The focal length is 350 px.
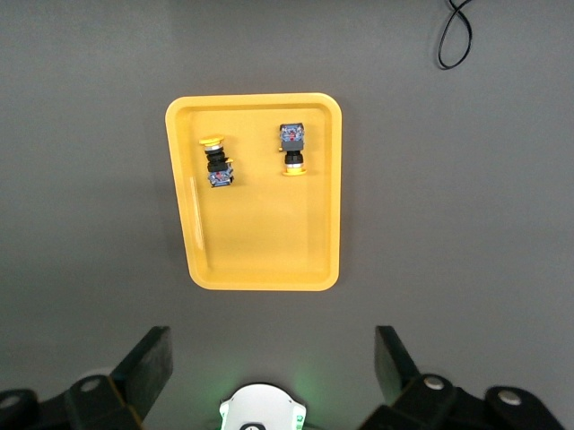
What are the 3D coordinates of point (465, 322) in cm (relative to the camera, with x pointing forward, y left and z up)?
(65.1, -33.2, -20.1)

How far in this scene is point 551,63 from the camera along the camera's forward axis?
0.491 m

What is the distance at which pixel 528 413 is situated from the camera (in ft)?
0.293

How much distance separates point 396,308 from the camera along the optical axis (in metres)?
0.652

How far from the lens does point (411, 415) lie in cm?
8.8

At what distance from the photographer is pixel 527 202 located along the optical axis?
0.563 metres

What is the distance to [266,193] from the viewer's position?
58.8cm

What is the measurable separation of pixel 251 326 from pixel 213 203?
26.4 cm

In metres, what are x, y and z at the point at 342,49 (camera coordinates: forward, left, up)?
(0.504, -0.077, 0.244)

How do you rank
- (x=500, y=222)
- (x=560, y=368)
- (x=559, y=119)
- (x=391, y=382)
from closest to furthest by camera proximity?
(x=391, y=382), (x=559, y=119), (x=500, y=222), (x=560, y=368)

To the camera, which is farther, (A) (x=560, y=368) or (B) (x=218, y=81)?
(A) (x=560, y=368)

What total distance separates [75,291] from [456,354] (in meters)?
0.768

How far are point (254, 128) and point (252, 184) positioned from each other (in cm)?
9.2

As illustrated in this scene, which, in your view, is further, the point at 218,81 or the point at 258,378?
the point at 258,378

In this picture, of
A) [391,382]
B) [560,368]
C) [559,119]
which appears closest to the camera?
[391,382]

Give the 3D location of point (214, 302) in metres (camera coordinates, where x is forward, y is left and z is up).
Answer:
(0.676, 0.146, -0.168)

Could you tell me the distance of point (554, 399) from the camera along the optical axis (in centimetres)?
70.0

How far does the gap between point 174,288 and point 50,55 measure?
442mm

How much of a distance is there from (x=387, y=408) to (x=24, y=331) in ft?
2.962

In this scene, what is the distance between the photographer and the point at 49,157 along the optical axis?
59.5 cm

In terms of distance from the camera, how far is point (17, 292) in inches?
27.67

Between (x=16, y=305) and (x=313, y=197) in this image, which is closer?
(x=313, y=197)

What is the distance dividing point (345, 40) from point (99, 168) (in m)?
0.456
